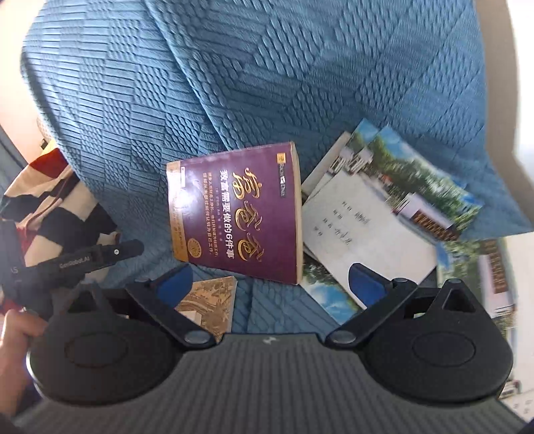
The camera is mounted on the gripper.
Prompt: If a horizontal line swept down the image from its top edge, which would it touch first, the tan book at pixel (208, 305) or the orange-backed book at pixel (234, 204)?
Response: The orange-backed book.

Prompt: A scan reads the image's pixels row by row starting from the top. Which does it reach first, the orange-backed book at pixel (234, 204) or the tan book at pixel (208, 305)?
Response: The orange-backed book.

